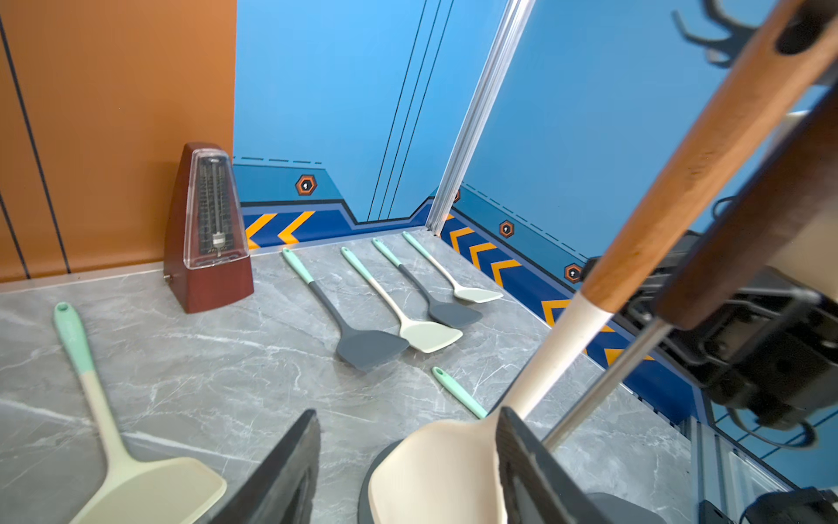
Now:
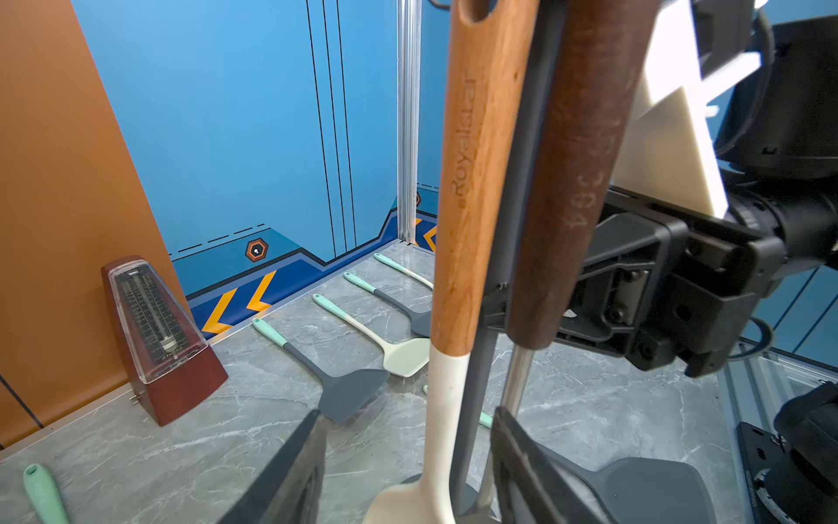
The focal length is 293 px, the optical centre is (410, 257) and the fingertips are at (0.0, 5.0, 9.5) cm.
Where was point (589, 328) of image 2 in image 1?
[686, 350]
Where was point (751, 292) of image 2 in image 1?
out of view
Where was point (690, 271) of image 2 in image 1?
[802, 336]
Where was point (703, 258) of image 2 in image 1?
[819, 329]
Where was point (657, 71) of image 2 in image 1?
out of view
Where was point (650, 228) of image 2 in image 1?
[788, 285]
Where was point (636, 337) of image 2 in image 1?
[725, 373]
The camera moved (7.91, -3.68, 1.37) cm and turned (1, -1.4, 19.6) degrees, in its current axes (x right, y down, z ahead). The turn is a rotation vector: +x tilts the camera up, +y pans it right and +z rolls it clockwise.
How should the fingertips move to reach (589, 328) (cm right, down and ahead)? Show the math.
Match in image 1: (686, 350)
Lens distortion: small
Corrected for the turn = (686, 350) rotated by (-1, 1.4, -19.6) degrees = (717, 256)
Disparity in x = 717 - 589 = 128 px
Pixels from centre = 717 - 410 = 307 px
Depth = (focal length * move right - pixels from centre * move ahead) / disparity = (293 * 7.91 - 307 * 1.37) / 128 = (2317.63 - 420.59) / 128 = 1897.04 / 128 = 14.8 cm
Right of the camera: about 9.1 cm
Down from the camera: about 3.3 cm
From the fingertips = (right, down, depth) - fingertips = (9.1, 3.3, 14.8) - (0.0, 5.0, 9.5) = (9.1, -1.7, 5.3) cm
Between the fingers? no
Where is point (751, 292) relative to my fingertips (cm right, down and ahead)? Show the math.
Match in image 1: out of view, so can't triangulate
Estimated depth: about 11.1 cm
Right of the camera: about 13.0 cm
Down from the camera: about 1.2 cm
From the fingertips = (right, down, depth) - fingertips = (13.0, 1.2, 11.1) - (0.0, 5.0, 9.5) = (13.0, -3.8, 1.6) cm
Between the fingers? no
